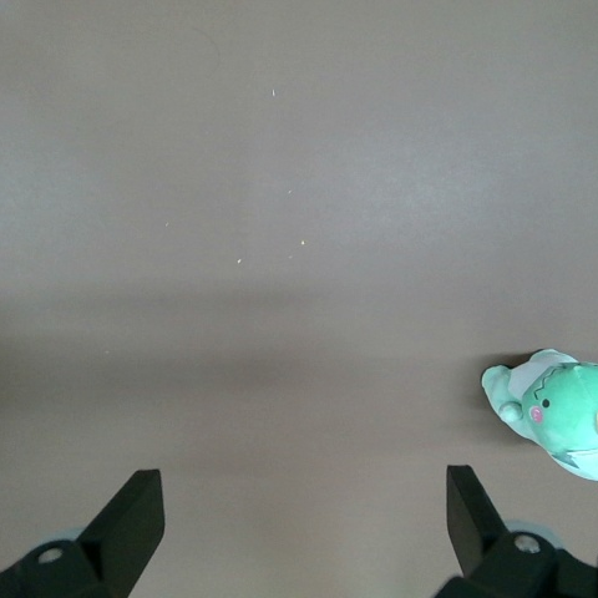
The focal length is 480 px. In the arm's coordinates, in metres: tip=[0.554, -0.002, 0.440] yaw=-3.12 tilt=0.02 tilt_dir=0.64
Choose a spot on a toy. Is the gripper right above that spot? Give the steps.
Toy: at (571, 405)
Spot straight below the gripper: (329, 304)
Offset right in the picture: about 0.224 m
Offset up in the picture: about -0.075 m
Picture right, in the arm's axes = (cos(yaw), sin(yaw)) = (cos(-3.12), sin(-3.12)) = (-1.000, -0.022)
Picture up, in the arm's axes = (-sin(yaw), cos(yaw)) = (0.022, -1.000)
Move = offset right * picture right + offset up * picture up = 0.224 * (-1.000, -0.022) + (-0.075) * (0.022, -1.000) = (-0.226, 0.070) m
New position = tip + move = (0.554, -0.002) + (-0.226, 0.070) = (0.328, 0.068) m
Distance to move = sqrt((-0.226)^2 + 0.070^2) = 0.237 m
Lined up (within 0.02 m)? 0.237 >= 0.02, so no
